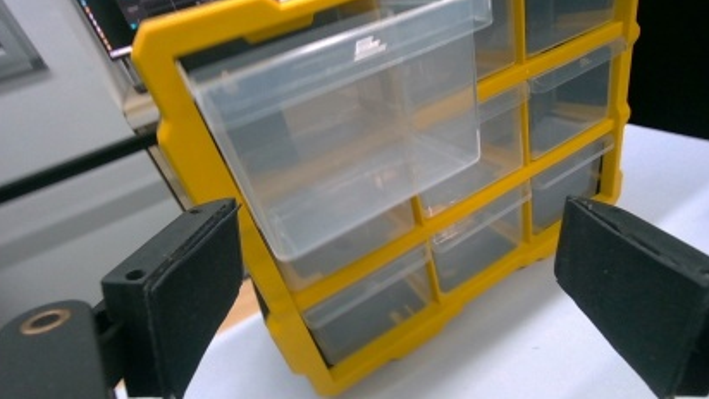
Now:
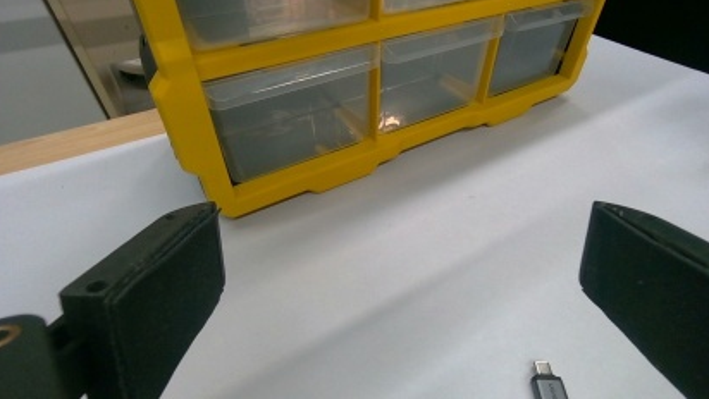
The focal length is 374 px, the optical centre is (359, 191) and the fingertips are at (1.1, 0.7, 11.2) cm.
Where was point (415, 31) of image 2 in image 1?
[454, 222]
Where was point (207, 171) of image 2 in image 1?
[311, 369]
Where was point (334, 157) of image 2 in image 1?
[409, 325]
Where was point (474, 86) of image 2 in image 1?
[519, 230]
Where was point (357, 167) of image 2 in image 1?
[428, 330]
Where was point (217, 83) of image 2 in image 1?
[312, 309]
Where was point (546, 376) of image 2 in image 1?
out of view
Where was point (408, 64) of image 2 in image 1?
[454, 248]
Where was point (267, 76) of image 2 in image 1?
[347, 292]
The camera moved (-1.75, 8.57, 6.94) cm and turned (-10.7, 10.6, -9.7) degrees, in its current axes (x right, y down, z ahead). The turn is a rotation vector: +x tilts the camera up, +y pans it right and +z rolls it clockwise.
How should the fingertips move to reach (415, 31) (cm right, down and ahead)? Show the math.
In image 1: (454, 222)
Lens distortion: small
Corrected for the turn = (454, 222) rotated by (10.7, -10.6, 9.7) degrees = (382, 162)
Disparity in y = 162 - 31 = 131 px
Pixels from centre = 162 - 191 = -29 px
Depth = (focal length * move down - pixels from centre * move ahead) / disparity = (374 * 8.57 - (-29) * 6.94) / 131 = (3205.18 - (-201.26)) / 131 = 3406.44 / 131 = 26.0 cm
Right of the camera = (x - centre x) * depth / focal length = (415 - 359) * 26.0 / 374 = 3.9 cm
Down from the camera = (y - centre y) * depth / focal length = (31 - 191) * 26.0 / 374 = -11.1 cm
Offset = (right, down, depth) - fingertips = (3.9, -11.1, 26.0) - (1.1, 0.7, 11.2) = (2.8, -11.8, 14.8) cm
Between the fingers? no
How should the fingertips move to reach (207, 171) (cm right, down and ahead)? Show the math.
In image 1: (311, 369)
Lens distortion: small
Corrected for the turn = (311, 369) rotated by (10.7, -10.6, 9.7) degrees = (220, 280)
Disparity in y = 280 - 171 = 109 px
Pixels from centre = 280 - 191 = 89 px
Depth = (focal length * move down - pixels from centre * move ahead) / disparity = (374 * 8.57 - 89 * 6.94) / 109 = (3205.18 - 617.66) / 109 = 2587.52 / 109 = 23.7 cm
Right of the camera = (x - centre x) * depth / focal length = (207 - 359) * 23.7 / 374 = -9.6 cm
Down from the camera = (y - centre y) * depth / focal length = (171 - 191) * 23.7 / 374 = -1.3 cm
Offset = (right, down, depth) - fingertips = (-9.6, -1.3, 23.7) - (1.1, 0.7, 11.2) = (-10.7, -2.0, 12.5) cm
Between the fingers? no
